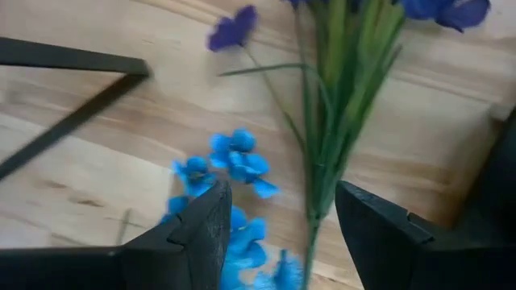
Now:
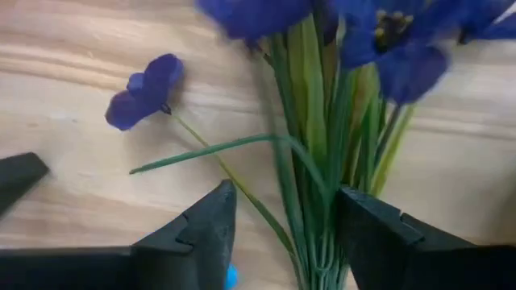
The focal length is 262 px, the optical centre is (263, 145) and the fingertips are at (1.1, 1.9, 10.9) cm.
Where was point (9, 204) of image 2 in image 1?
[117, 97]
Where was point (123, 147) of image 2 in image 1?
[205, 66]
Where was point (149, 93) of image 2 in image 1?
[233, 29]
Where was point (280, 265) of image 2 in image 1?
[293, 166]
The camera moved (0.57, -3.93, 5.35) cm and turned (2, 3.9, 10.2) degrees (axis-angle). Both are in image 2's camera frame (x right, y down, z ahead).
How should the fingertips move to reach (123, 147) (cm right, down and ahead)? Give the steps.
Same point in image 1: (205, 66)
Lens distortion: small
Without the rotation = (205, 66) rotated by (-2, -3.9, -10.2) degrees = (174, 88)
Disparity in y = 88 − 147 = -59 px
Pixels from centre = 88 − 145 = -57 px
Depth = (focal length × move down − pixels from centre × move ahead) / disparity = (262 × (-3.93) − (-57) × 5.35) / (-59) = (-1029.66 − (-304.95)) / (-59) = -724.71 / (-59) = 12.3 cm
Right of the camera = (x − centre x) × depth / focal length = (123 − 263) × 12.3 / 262 = -6.6 cm
Down from the camera = (y − centre y) × depth / focal length = (147 − 145) × 12.3 / 262 = 0.1 cm
Offset = (right, down, depth) − fingertips = (-6.6, 0.1, 12.3) − (1.1, 1.9, 10.9) = (-7.7, -1.8, 1.4) cm
Would closing now pinch that exact spot? no
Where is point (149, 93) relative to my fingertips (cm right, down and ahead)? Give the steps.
Same point in image 1: (233, 29)
Lens distortion: small
Without the rotation = (233, 29) rotated by (-2, -3.9, -10.2) degrees = (196, 47)
Disparity in x = 196 − 149 = 47 px
Pixels from centre = 196 − 263 = -67 px
Depth = (focal length × move right − pixels from centre × move ahead) / disparity = (262 × 0.57 − (-67) × 5.35) / 47 = (149.34 − (-358.45)) / 47 = 507.79 / 47 = 10.8 cm
Right of the camera = (x − centre x) × depth / focal length = (149 − 263) × 10.8 / 262 = -4.7 cm
Down from the camera = (y − centre y) × depth / focal length = (93 − 145) × 10.8 / 262 = -2.1 cm
Offset = (right, down, depth) − fingertips = (-4.7, -2.1, 10.8) − (1.1, 1.9, 10.9) = (-5.8, -4.0, -0.1) cm
Would closing now pinch that exact spot? no
